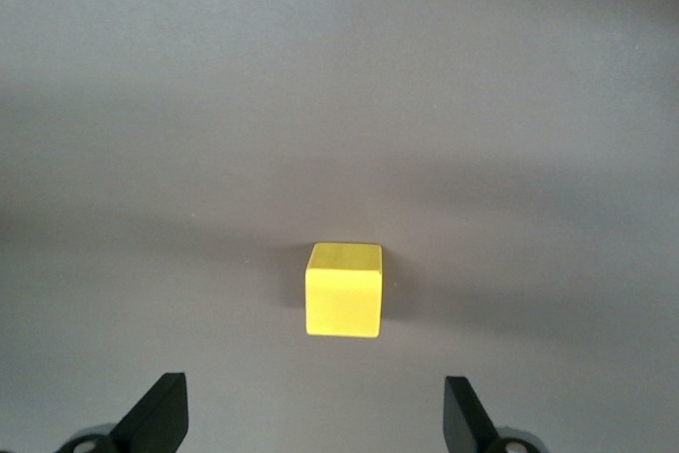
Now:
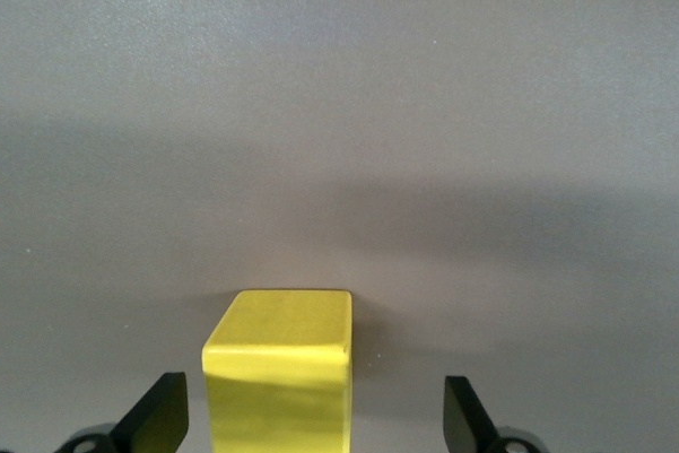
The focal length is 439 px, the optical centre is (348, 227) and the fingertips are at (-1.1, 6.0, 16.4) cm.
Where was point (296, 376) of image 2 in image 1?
[353, 285]
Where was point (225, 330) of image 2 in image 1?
[315, 261]
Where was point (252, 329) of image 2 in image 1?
[329, 261]
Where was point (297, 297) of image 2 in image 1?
[351, 247]
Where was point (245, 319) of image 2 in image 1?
[324, 256]
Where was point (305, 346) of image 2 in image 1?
[358, 270]
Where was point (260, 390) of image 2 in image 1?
[334, 292]
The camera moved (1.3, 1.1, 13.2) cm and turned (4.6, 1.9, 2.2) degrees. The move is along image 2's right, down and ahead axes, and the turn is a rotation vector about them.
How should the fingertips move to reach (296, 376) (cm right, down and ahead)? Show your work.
Same point in image 1: (353, 285)
Lens distortion: small
With the camera's turn undone = (353, 285) rotated by (-4.6, -1.9, -2.2) degrees = (341, 321)
Parallax in y = 321 - 376 = -55 px
Pixels from centre = 321 - 227 = 94 px
Depth = (focal length * move down - pixels from centre * move ahead) / parallax = (439 * 1.1 - 94 * 13.2) / (-55) = (482.9 - 1240.8) / (-55) = -757.9 / (-55) = 13.8 cm
Right of the camera = (x - centre x) * depth / focal length = (296 - 348) * 13.8 / 439 = -1.6 cm
Down from the camera = (y - centre y) * depth / focal length = (376 - 227) * 13.8 / 439 = 4.7 cm
From the fingertips = (right, down, depth) - fingertips = (-1.6, 4.7, 13.8) - (-1.1, 6.0, 16.4) = (-0.5, -1.3, -2.6) cm
Between the fingers? maybe
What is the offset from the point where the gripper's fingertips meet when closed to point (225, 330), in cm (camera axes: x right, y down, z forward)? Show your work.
Same point in image 1: (315, 261)
Lens distortion: small
With the camera's turn undone = (315, 261) rotated by (-4.6, -1.9, -2.2) degrees = (302, 298)
Parallax in x = 302 - 225 = 77 px
Pixels from centre = 302 - 348 = -46 px
Depth = (focal length * move right - pixels from centre * move ahead) / parallax = (439 * 1.3 - (-46) * 13.2) / 77 = (570.7 - (-607.2)) / 77 = 1177.9 / 77 = 15.3 cm
Right of the camera = (x - centre x) * depth / focal length = (225 - 348) * 15.3 / 439 = -4.3 cm
Down from the camera = (y - centre y) * depth / focal length = (330 - 227) * 15.3 / 439 = 3.6 cm
From the fingertips = (right, down, depth) - fingertips = (-4.3, 3.6, 15.3) - (-1.1, 6.0, 16.4) = (-3.2, -2.4, -1.1) cm
Between the fingers? no
